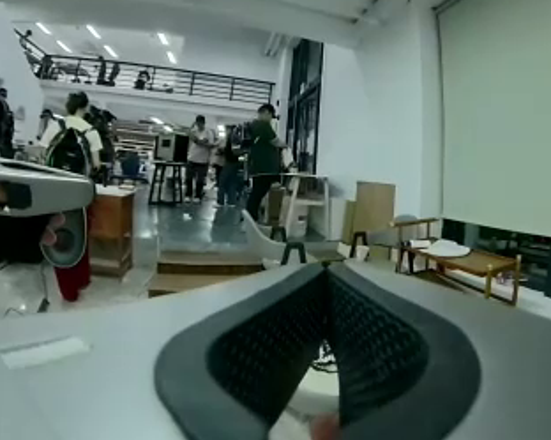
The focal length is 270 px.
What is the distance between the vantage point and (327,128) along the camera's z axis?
353.7 cm

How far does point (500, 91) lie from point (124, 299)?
2.975 metres

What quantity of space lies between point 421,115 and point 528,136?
2.660ft

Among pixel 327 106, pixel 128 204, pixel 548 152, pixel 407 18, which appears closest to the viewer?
pixel 548 152

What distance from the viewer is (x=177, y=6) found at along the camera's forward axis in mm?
2058

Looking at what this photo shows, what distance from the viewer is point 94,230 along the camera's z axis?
2136 mm

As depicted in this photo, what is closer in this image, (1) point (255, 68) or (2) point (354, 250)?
(2) point (354, 250)

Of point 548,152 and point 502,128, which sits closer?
point 548,152

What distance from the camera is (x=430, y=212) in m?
1.814

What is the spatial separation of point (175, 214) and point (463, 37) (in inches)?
154.93

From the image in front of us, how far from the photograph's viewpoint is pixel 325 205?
2.970 meters

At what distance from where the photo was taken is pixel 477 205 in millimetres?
1486

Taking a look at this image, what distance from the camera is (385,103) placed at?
210.6 cm

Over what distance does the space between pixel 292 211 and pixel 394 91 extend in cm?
166.4

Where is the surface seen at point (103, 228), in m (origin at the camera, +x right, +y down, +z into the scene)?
(-1.410, 0.144, 2.155)

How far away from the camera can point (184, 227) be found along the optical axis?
334.3 cm

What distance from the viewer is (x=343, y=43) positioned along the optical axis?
248.8 centimetres

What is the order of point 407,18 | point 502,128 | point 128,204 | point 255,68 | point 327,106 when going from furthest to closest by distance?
point 255,68 → point 327,106 → point 128,204 → point 407,18 → point 502,128

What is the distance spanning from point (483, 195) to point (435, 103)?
31.41 inches

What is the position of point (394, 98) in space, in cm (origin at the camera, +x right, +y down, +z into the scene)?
(102.2, -101.4, 197.0)

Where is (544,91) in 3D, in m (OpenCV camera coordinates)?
(1.447, -0.581, 0.871)

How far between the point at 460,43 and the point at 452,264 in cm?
161.2

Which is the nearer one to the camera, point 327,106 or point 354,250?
point 354,250
